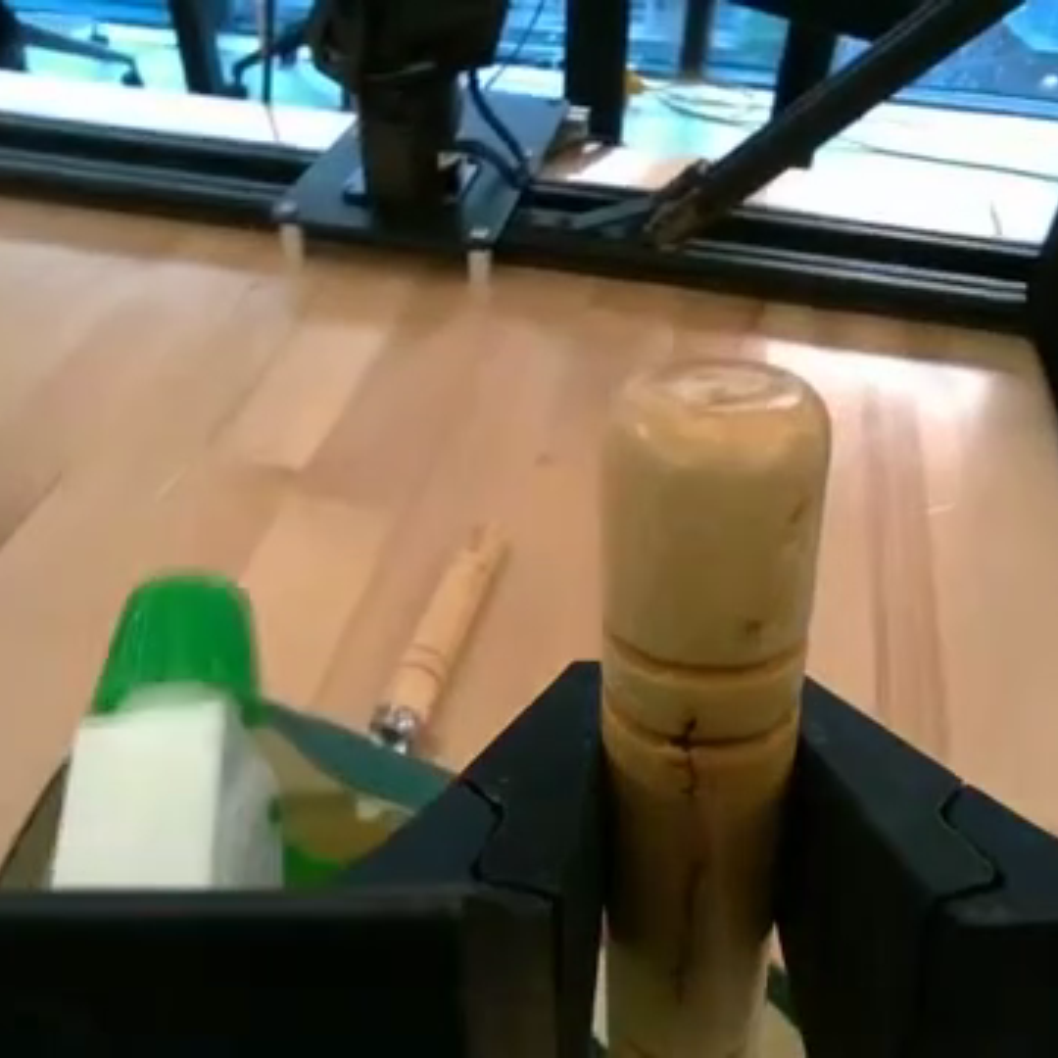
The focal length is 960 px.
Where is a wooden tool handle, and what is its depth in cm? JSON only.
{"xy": [718, 442], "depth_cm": 6.5}
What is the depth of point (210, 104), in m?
0.653
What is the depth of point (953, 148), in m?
2.734
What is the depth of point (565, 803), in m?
0.071
